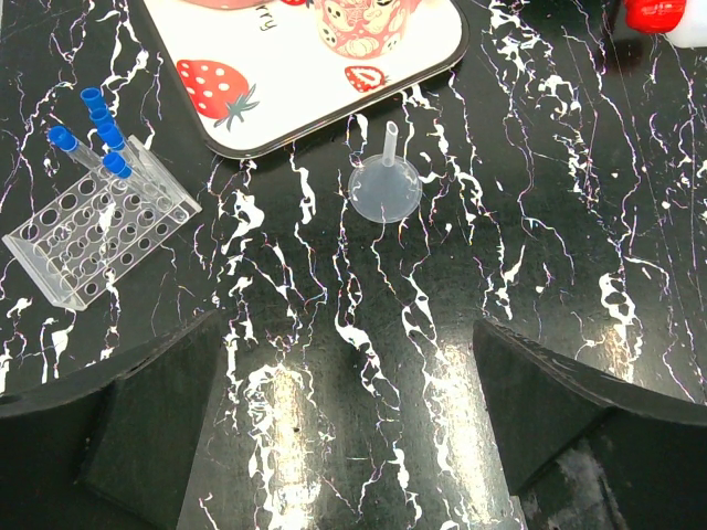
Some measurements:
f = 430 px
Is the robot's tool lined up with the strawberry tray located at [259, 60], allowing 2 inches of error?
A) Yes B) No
B) No
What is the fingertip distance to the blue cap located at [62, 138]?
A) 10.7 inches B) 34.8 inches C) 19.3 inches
A) 10.7 inches
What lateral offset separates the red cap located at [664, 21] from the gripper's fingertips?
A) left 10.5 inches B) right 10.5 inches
B) right 10.5 inches
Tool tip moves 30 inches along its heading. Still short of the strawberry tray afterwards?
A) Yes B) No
B) No
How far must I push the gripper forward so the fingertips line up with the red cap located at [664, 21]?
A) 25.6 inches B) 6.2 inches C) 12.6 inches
C) 12.6 inches
